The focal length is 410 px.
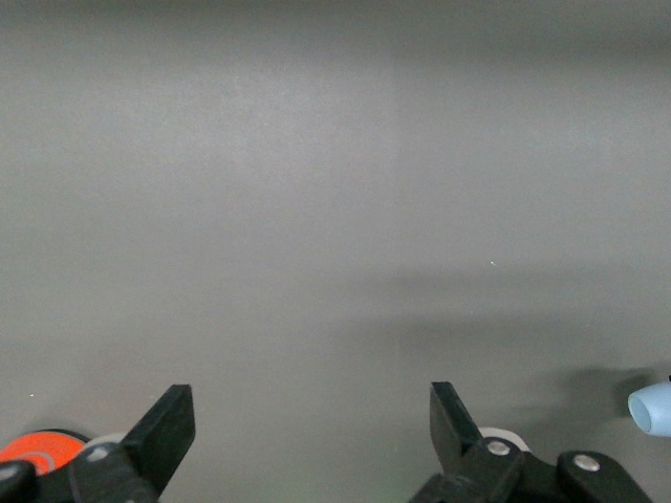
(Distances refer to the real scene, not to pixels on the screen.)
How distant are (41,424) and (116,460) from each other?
0.690 metres

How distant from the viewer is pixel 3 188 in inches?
22.05

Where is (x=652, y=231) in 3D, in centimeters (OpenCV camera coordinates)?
(44.1, -3.5, 56.6)

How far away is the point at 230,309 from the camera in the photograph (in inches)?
23.21

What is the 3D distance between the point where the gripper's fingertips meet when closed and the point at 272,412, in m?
0.495

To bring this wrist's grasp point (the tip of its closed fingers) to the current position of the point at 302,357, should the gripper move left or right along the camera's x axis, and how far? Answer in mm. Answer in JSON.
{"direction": "left", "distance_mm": 43}

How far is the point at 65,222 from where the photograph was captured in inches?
22.36

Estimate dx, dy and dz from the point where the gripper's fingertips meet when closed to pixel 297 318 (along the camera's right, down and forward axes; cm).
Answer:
(-5.0, 2.8, 42.7)

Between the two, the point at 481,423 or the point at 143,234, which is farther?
the point at 481,423

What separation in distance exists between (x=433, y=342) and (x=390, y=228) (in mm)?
180

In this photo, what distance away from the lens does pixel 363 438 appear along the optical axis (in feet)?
2.050

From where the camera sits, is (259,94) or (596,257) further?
(596,257)

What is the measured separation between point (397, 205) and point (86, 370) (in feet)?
1.719

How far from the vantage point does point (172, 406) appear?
0.135m

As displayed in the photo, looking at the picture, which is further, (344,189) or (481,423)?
(481,423)

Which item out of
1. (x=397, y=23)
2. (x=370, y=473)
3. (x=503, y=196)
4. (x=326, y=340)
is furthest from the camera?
(x=370, y=473)

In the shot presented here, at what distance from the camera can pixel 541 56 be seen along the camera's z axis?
0.527m

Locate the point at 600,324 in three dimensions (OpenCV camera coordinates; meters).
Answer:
(0.383, 0.100, 0.591)

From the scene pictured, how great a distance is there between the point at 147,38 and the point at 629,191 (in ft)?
2.236

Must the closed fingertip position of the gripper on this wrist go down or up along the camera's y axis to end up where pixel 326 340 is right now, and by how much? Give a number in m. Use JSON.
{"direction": "down", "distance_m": 0.061}

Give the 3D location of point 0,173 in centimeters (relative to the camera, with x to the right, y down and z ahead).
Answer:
(-46.7, -11.4, 55.7)

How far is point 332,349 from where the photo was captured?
0.599 m

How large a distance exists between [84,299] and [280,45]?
1.484ft

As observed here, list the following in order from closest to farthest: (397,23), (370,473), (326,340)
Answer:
(397,23) < (326,340) < (370,473)

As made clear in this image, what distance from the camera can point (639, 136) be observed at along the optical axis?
1.784 feet

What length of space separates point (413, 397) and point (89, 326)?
0.494m

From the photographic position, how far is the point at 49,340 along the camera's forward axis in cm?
59.9
